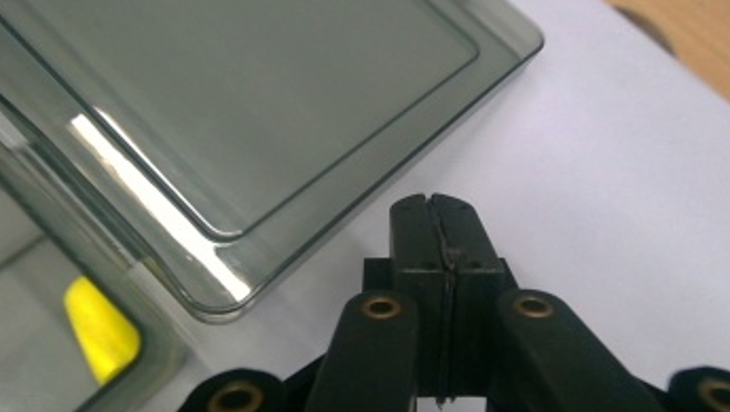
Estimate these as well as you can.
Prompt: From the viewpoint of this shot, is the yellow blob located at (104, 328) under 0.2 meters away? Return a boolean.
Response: True

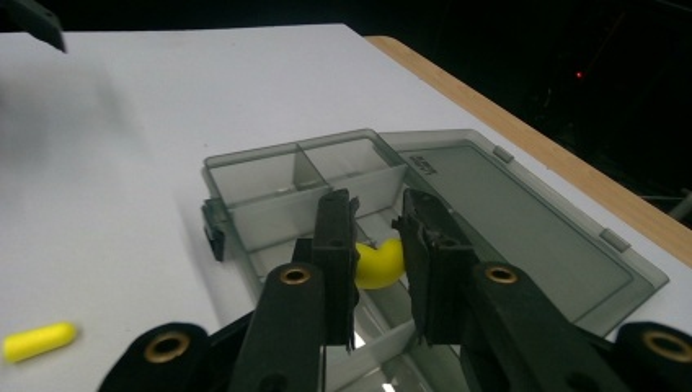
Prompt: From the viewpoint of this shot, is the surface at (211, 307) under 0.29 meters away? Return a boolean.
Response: True

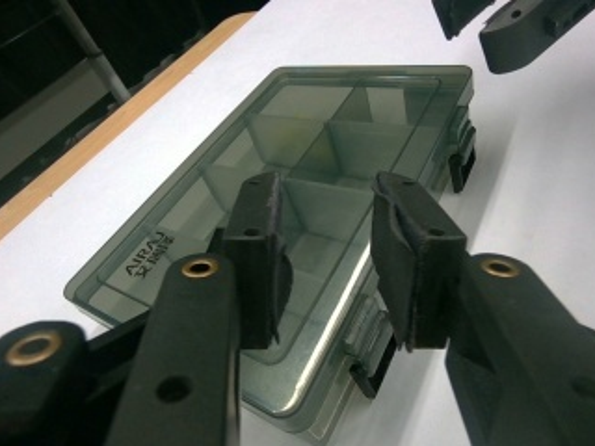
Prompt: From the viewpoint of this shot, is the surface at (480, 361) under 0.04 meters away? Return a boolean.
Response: False

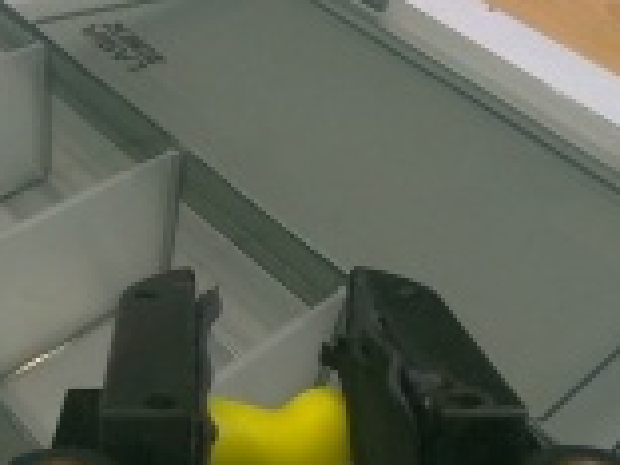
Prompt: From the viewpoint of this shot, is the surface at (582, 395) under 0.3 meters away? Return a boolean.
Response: True

